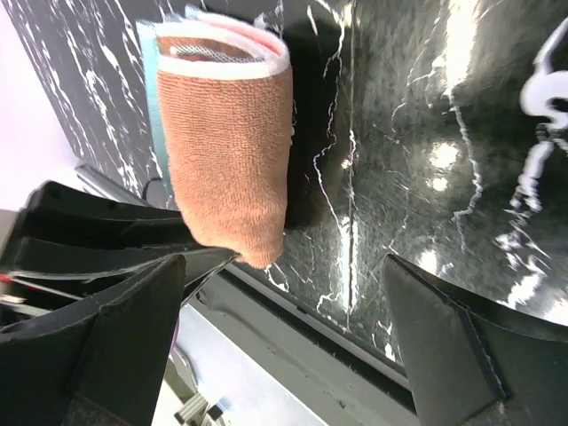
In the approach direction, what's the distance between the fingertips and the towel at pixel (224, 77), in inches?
Roughly 1.9 in ahead of the tips.
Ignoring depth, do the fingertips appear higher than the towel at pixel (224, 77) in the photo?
No.
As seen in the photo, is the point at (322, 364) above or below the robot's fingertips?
In the photo, the point at (322, 364) is below the robot's fingertips.
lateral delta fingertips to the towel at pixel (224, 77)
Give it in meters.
I'd say 0.023 m to the left.
